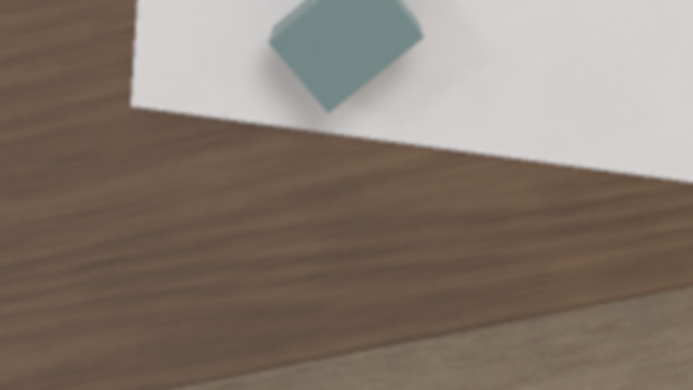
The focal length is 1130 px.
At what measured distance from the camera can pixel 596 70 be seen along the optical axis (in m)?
0.436

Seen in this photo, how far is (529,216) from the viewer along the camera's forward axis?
0.456 meters

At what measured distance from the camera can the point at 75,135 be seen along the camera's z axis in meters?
0.445

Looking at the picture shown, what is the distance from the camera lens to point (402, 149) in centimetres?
44.7

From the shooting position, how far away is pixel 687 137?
445 mm

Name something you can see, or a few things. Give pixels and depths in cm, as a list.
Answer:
- block (345,32): 40.1 cm

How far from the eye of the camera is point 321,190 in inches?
17.81

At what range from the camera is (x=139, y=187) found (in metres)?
0.452
